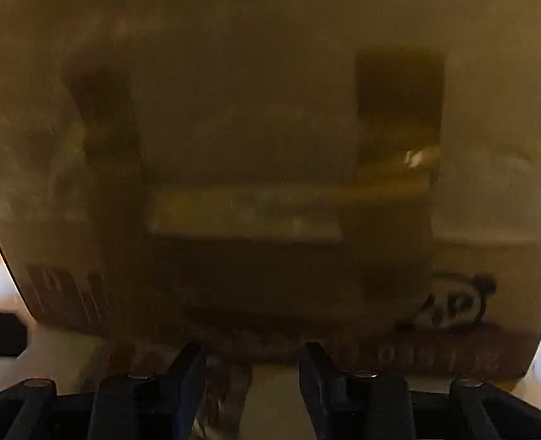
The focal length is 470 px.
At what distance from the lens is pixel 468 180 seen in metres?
0.153

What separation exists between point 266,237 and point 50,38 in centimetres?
11.6

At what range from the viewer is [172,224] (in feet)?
0.604

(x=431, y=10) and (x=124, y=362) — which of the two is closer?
(x=431, y=10)

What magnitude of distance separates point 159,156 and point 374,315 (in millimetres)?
110

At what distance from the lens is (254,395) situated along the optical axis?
0.715 ft

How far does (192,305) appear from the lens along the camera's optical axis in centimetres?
21.7

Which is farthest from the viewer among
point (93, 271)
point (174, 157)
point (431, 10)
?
point (93, 271)

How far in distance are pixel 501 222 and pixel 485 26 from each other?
70mm

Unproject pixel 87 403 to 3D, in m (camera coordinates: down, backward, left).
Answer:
(0.036, -0.084, 0.036)

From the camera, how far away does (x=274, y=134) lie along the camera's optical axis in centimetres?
16.2

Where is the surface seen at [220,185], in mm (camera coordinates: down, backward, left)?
(-13, -177, 19)

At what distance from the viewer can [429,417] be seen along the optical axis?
0.281ft

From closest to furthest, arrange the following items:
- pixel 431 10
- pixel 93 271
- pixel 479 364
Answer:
pixel 431 10, pixel 479 364, pixel 93 271

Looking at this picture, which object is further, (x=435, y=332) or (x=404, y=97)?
(x=435, y=332)

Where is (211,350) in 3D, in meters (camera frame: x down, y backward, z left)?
(0.067, -0.237, 0.030)

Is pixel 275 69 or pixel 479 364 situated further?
pixel 479 364

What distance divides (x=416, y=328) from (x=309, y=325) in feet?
0.157

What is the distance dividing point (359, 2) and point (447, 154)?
0.057 metres

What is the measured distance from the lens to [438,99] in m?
0.141

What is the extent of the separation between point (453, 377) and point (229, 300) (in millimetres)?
113

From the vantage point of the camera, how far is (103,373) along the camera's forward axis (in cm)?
23.5

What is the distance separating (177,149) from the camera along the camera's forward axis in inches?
6.84
